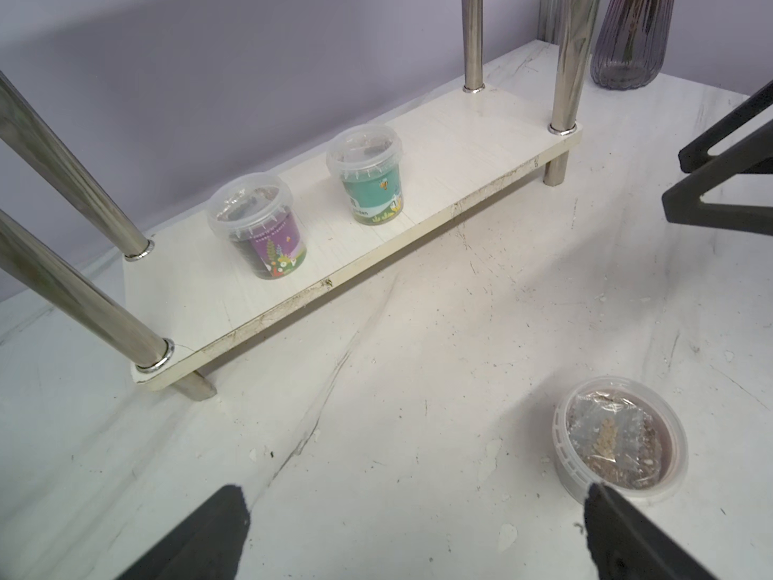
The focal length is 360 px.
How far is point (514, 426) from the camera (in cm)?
28.2
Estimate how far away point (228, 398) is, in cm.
33.7
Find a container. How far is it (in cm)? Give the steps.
Location: (365, 149)
Opposite edges: (334, 175), (399, 174)
Span in the image = √((399 − 334)² + (175 − 174)²) = 65 px
Actual span ≈ 5.7 cm
Distance from the camera = focal length × actual span / span in the image = 360 × 5.7 / 65 = 31.6 cm
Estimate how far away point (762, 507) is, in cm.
22.8
